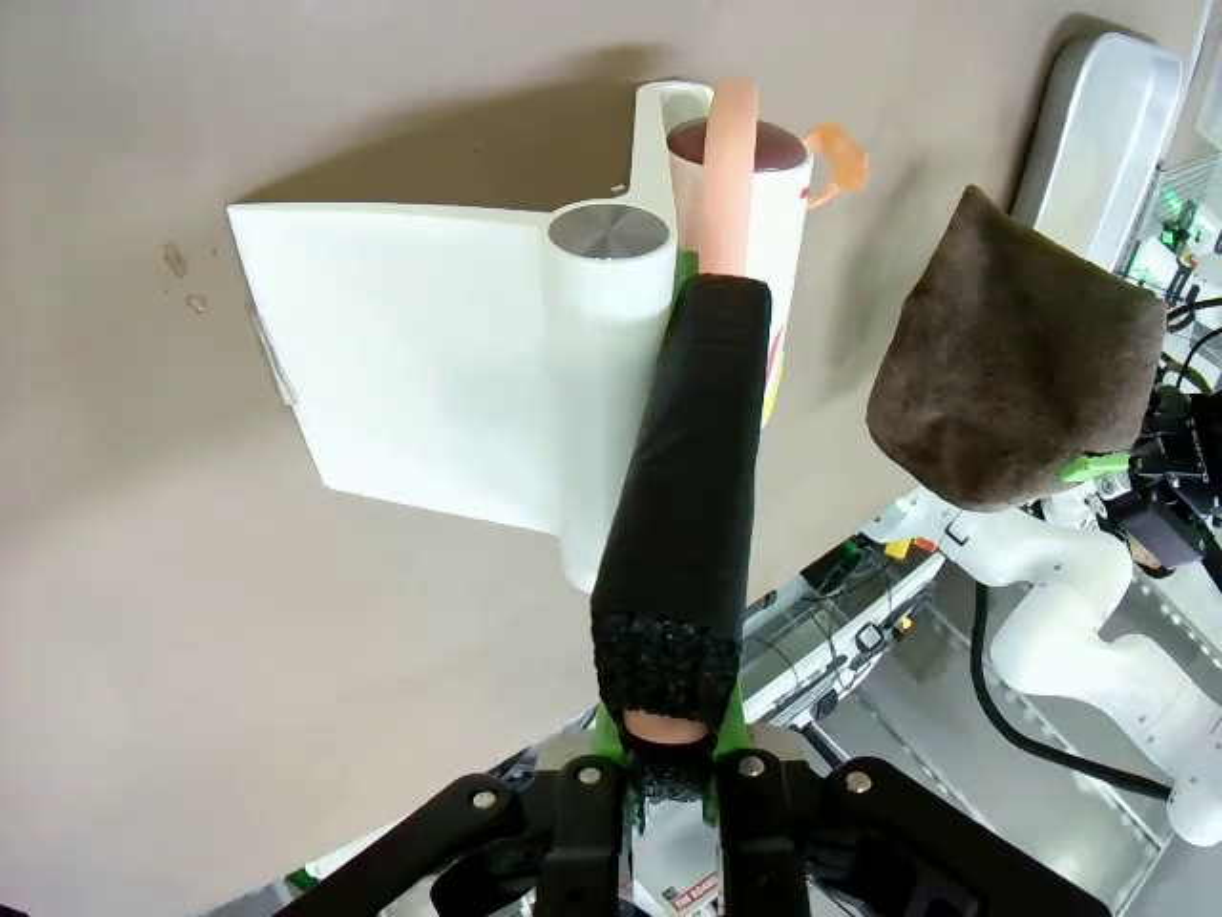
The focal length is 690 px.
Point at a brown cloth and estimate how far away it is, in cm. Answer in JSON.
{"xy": [1020, 362], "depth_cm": 28.7}
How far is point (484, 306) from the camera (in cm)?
15.0
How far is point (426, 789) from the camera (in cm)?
44.0
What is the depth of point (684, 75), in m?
0.200
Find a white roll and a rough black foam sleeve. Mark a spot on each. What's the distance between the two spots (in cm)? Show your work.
White roll: at (608, 253), depth ≈ 12.1 cm
Rough black foam sleeve: at (669, 600), depth ≈ 8.4 cm
Difference across the image ≈ 5.6 cm
Depth difference = 12.1 − 8.4 = 3.7 cm
Straight-line distance = √(difference across the image² + depth difference²) = √(5.6² + 3.7²) = 6.7 cm
